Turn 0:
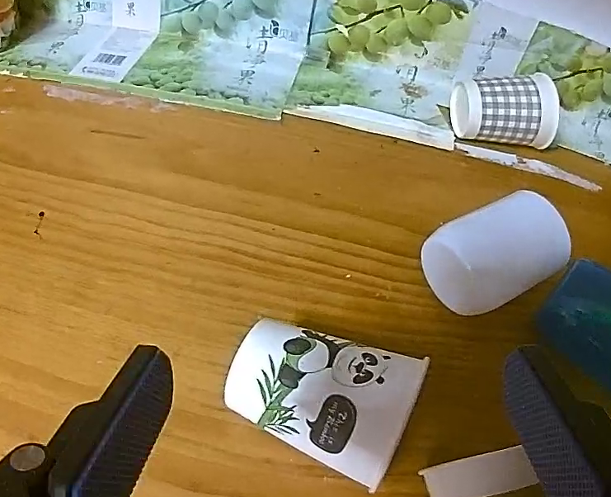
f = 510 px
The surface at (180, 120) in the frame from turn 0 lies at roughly 40 centimetres from the camera.
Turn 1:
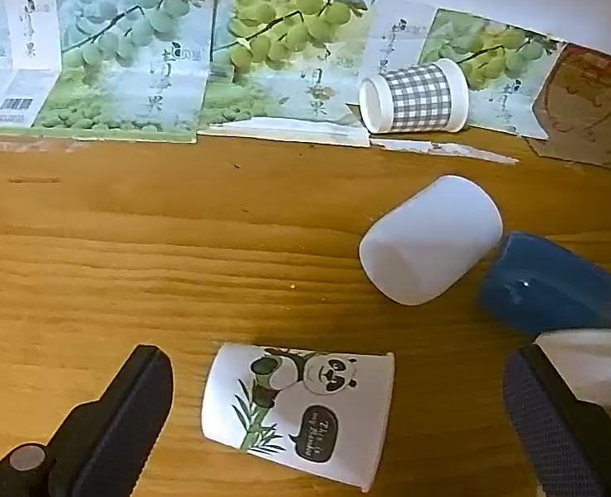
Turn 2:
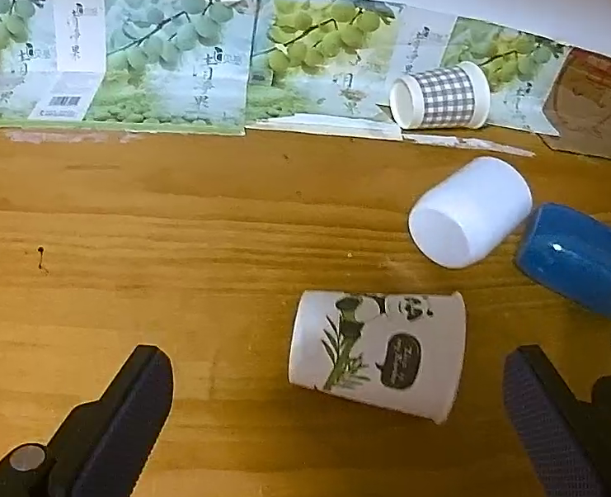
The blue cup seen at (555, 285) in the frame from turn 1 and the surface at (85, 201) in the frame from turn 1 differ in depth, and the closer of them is the blue cup seen at (555, 285) in the frame from turn 1.
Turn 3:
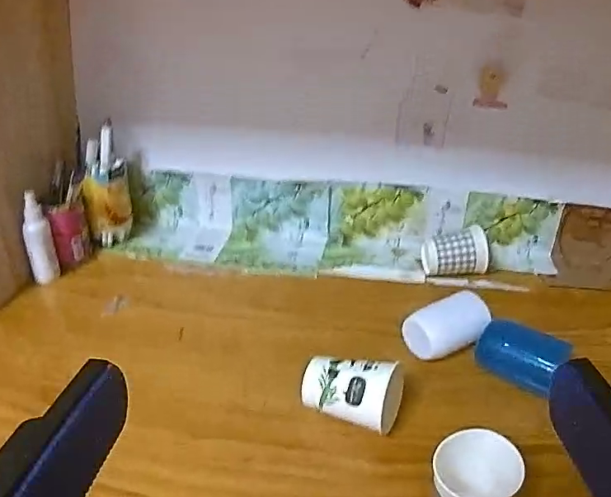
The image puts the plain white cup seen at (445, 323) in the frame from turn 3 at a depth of 54 centimetres.
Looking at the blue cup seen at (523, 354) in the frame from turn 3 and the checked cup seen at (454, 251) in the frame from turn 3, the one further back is the checked cup.
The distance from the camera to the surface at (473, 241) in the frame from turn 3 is 67 centimetres.
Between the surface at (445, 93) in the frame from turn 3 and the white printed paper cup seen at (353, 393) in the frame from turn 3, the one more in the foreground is the white printed paper cup seen at (353, 393) in the frame from turn 3.
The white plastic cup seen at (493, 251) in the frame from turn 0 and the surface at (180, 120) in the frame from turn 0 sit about 26 centimetres from each other.
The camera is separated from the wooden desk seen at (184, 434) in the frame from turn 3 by 46 centimetres.
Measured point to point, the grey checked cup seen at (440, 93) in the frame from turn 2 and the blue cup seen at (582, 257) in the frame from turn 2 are 21 centimetres apart.
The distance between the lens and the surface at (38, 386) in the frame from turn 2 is 25 centimetres.
